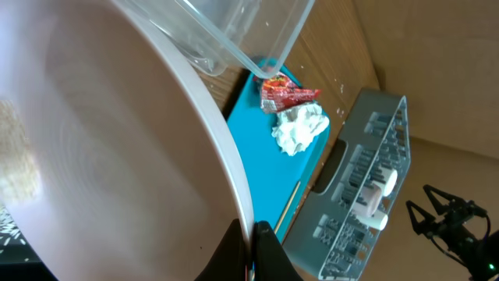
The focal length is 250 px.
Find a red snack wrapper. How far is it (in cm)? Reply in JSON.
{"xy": [281, 94], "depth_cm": 39.6}
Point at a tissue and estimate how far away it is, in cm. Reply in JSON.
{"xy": [302, 121], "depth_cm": 44.3}
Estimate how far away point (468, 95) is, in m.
0.62
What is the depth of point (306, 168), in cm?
56.8
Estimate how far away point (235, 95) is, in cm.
35.4
